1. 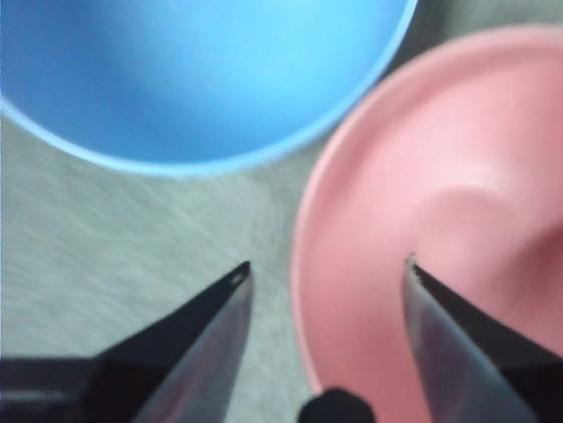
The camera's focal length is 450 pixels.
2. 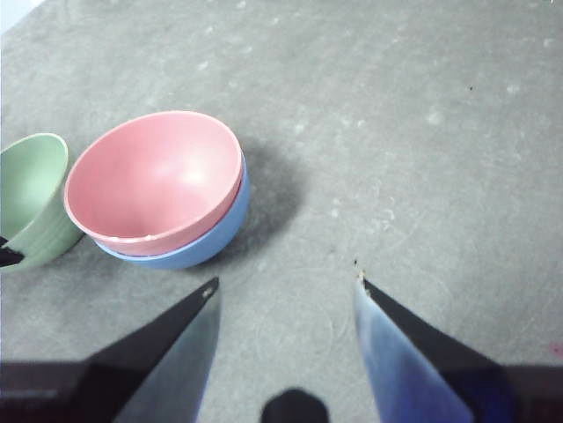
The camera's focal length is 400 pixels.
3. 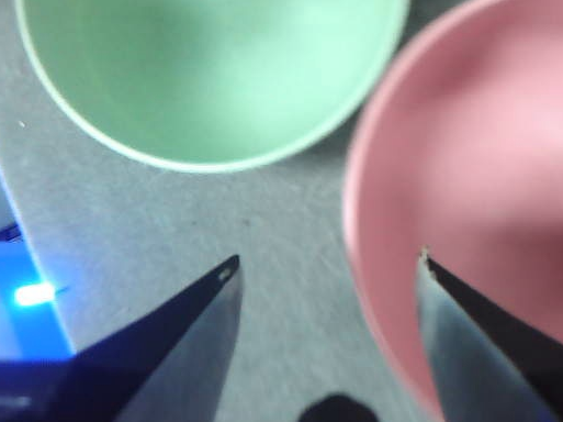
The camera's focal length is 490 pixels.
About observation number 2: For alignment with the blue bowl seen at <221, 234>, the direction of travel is left.
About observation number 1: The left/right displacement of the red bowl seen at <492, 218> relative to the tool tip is 6.9 centimetres to the right.
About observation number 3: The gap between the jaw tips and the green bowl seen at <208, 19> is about 16.6 centimetres.
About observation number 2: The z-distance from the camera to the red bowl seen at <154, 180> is 40.6 centimetres.
